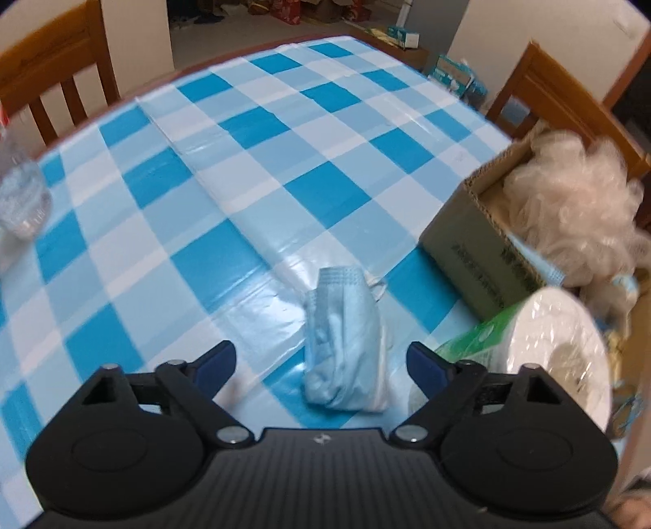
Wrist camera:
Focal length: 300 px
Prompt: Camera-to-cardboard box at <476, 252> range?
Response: about 7.5 in

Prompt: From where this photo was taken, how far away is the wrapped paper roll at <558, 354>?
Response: about 4.3 in

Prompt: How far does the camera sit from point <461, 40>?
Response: about 47.0 in

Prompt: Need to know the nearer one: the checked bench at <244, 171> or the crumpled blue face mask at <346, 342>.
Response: the crumpled blue face mask

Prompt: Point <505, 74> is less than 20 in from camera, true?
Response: no

